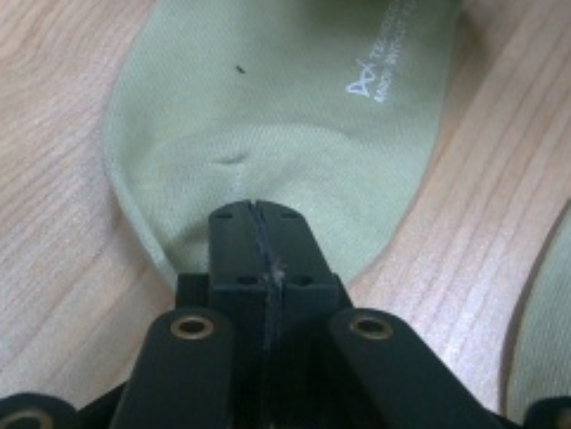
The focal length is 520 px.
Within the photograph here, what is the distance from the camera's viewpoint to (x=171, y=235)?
0.096 metres

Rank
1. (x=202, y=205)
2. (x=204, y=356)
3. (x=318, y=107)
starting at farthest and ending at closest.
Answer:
(x=318, y=107), (x=202, y=205), (x=204, y=356)

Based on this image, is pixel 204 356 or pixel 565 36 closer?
pixel 204 356

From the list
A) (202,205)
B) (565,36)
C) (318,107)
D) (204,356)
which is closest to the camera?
(204,356)

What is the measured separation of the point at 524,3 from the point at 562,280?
0.088 m

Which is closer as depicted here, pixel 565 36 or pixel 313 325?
pixel 313 325

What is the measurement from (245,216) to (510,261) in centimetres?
6.9

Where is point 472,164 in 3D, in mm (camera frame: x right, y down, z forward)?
(46, -12, 138)

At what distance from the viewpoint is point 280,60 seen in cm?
12.5

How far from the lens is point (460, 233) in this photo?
0.424ft

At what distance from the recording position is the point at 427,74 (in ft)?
0.479

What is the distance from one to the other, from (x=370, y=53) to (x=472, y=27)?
0.044 metres

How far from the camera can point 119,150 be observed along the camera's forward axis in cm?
10.1

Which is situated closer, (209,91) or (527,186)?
(209,91)

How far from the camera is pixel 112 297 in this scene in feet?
0.340

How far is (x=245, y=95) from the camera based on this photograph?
11.7 centimetres

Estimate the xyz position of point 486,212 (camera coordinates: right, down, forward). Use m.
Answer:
(0.048, 0.000, 0.133)

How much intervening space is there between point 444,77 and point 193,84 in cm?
7.2

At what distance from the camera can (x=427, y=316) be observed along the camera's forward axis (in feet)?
0.389

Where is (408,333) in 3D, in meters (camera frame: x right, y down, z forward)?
(0.016, 0.016, 0.072)

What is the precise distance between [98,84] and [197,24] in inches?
1.13

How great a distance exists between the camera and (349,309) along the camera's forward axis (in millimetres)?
77

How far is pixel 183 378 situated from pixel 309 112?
7.5cm
